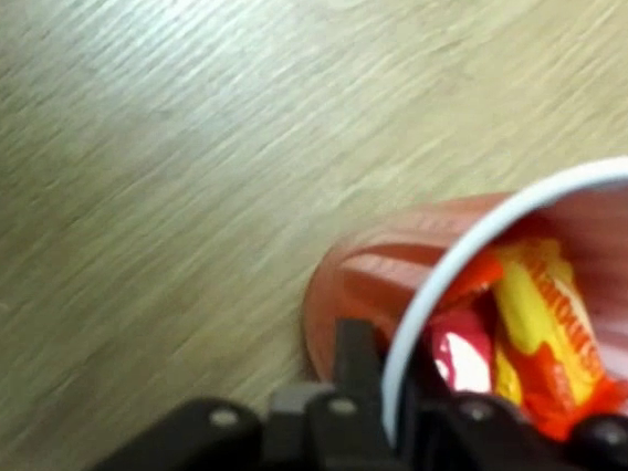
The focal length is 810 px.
> Let me know the depth of point x=337, y=165. Answer in a sentence.
Seen from the camera, point x=337, y=165 lies at a depth of 285 mm.
> how far between point x=18, y=158 and point x=42, y=258
Answer in a sentence.
A straight line from point x=18, y=158 to point x=42, y=258 would be 35 mm long.
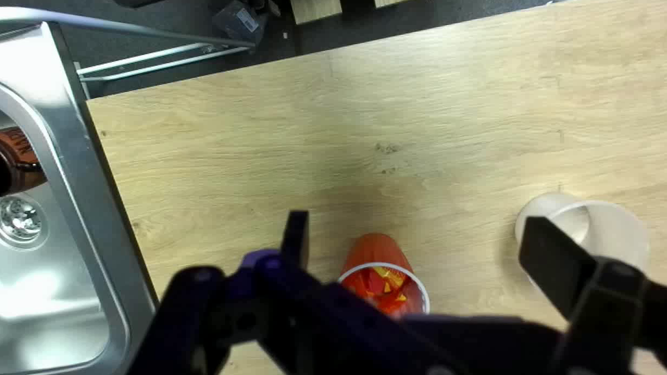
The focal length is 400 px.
> Let me know the depth of point x=214, y=281. Answer in a sentence.
Seen from the camera, point x=214, y=281 lies at a depth of 106 mm.
> how far between point x=214, y=281 and point x=504, y=52
Answer in a sentence.
A straight line from point x=214, y=281 to point x=504, y=52 would be 422 mm long.
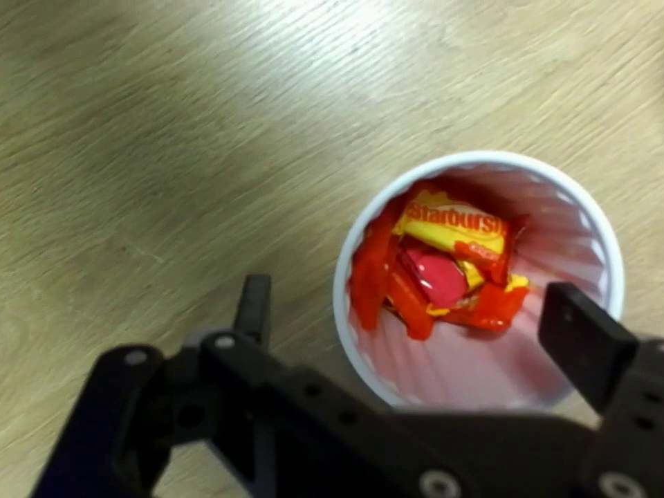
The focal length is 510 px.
> Let me know the depth of point x=447, y=360. Answer in a sentence.
Seen from the camera, point x=447, y=360 lies at a depth of 236 mm.
> how far between point x=82, y=52 and point x=366, y=168
Answer in a sentence.
A straight line from point x=82, y=52 to point x=366, y=168 would be 168 mm long.
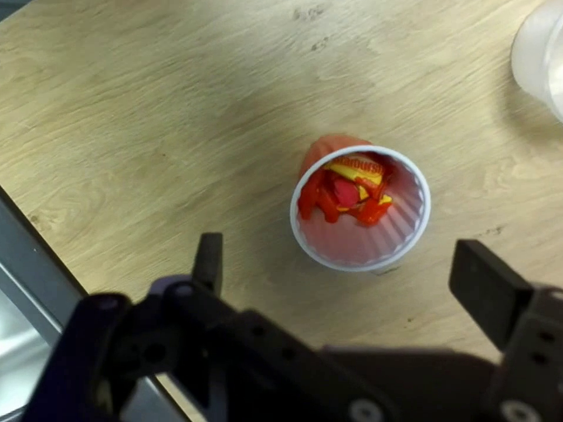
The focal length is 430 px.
> Let me know the depth of point x=510, y=299. Answer in a sentence.
Seen from the camera, point x=510, y=299 lies at a depth of 131 mm.
> how far between point x=173, y=291 and point x=220, y=40
Answer in a sentence.
A straight line from point x=173, y=291 to point x=220, y=40 would be 310 mm long.
